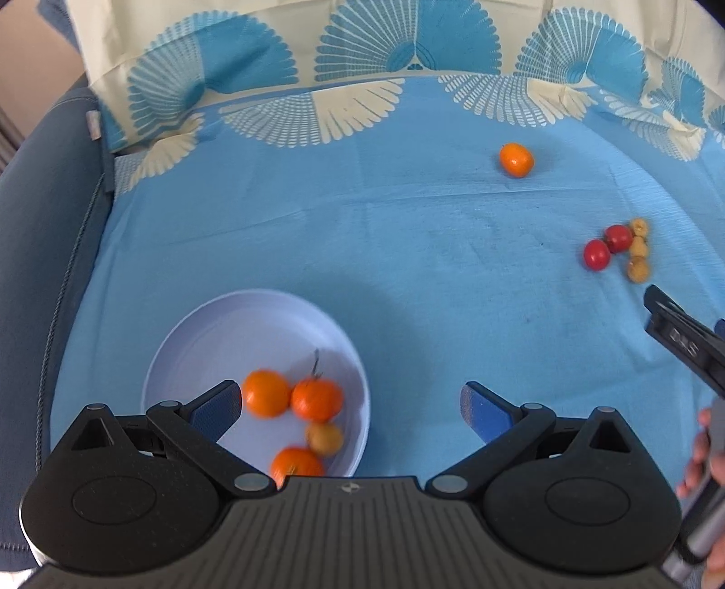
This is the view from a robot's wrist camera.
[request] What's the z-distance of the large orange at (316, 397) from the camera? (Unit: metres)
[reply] 0.226 metres
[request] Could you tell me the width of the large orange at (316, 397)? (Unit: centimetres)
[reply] 3.6 centimetres
